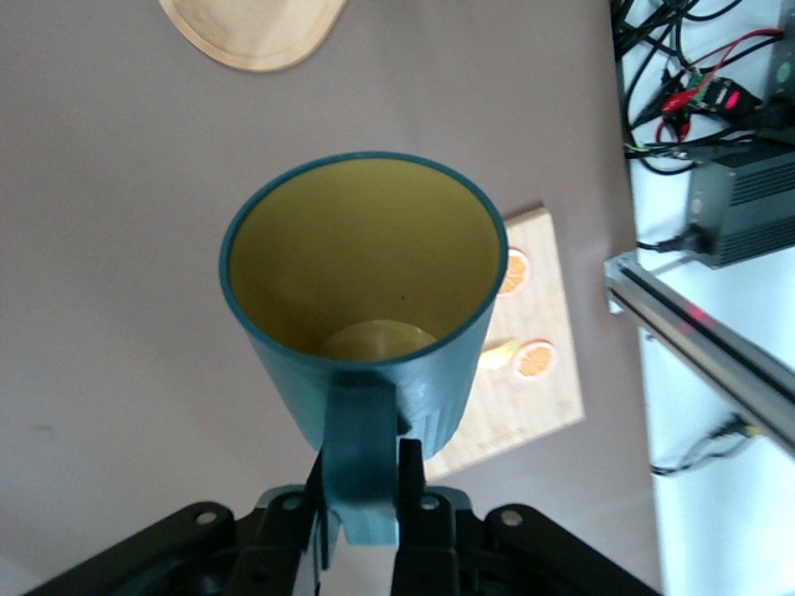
[request] If a function returns true when its first argument is nearer the camera, does `check(the cup, the handle)` return true?
[reply] no
[request] Which of the handle or the cup sits with a smaller gap to the image's lower border?
[reply] the handle
[request] Viewed upside down, would the cup look higher in the photo than the handle?
[reply] no
[request] Would `dist(the handle) < dist(the cup)` evaluate to true, with dist measured from the camera?
[reply] yes
